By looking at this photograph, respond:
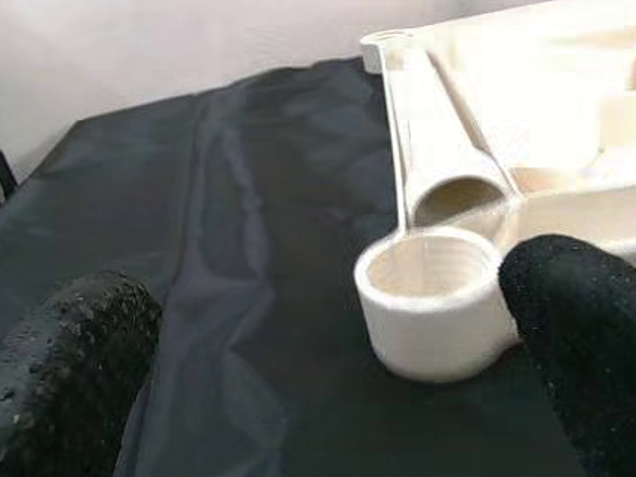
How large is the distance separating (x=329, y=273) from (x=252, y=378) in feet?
0.252

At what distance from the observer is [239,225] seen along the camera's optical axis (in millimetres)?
369

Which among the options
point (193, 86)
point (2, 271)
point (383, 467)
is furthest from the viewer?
point (193, 86)

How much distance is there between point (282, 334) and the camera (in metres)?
0.261

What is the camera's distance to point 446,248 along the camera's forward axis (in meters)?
0.238

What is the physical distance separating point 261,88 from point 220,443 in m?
0.530

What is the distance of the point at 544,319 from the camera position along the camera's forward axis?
91 mm

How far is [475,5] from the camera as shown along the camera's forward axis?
0.743m

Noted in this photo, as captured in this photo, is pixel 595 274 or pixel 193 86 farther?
pixel 193 86

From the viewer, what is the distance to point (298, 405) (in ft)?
0.723

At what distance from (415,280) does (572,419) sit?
6.30 inches

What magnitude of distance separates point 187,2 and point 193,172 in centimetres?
32.7

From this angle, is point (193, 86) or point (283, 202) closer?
point (283, 202)

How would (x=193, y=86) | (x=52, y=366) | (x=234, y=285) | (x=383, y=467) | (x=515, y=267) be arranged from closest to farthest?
(x=52, y=366), (x=515, y=267), (x=383, y=467), (x=234, y=285), (x=193, y=86)

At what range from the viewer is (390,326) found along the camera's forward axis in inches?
8.51

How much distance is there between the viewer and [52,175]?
1.800ft

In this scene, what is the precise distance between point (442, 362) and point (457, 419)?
0.070 ft

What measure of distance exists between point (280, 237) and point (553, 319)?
26.0 centimetres

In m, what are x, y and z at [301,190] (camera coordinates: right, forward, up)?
(-0.010, 0.397, 0.032)

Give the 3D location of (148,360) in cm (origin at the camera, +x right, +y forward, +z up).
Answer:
(-2.8, 9.9, -2.0)

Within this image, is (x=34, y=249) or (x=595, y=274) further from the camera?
(x=34, y=249)

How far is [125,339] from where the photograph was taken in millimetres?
87

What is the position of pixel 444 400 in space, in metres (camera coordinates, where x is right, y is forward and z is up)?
(0.044, 0.210, -0.056)
